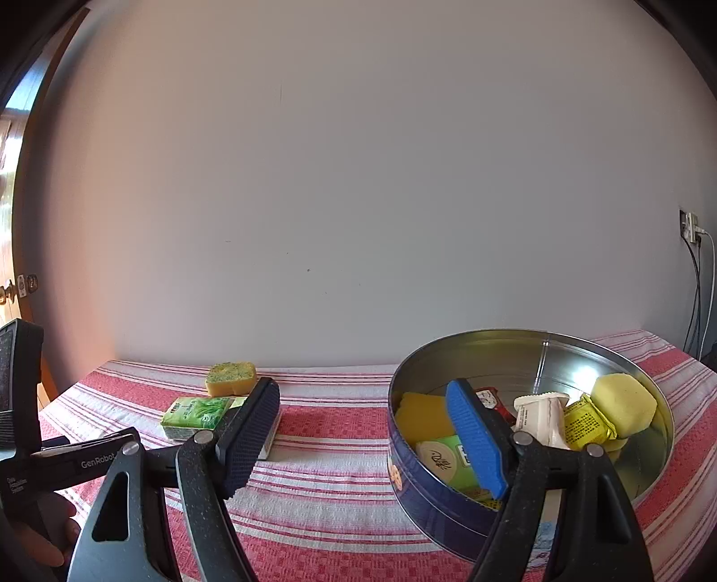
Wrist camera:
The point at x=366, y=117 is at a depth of 29.5 cm.
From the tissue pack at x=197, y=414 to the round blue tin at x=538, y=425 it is 30.1 cm.
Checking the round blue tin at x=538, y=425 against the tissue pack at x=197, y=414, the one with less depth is the round blue tin.
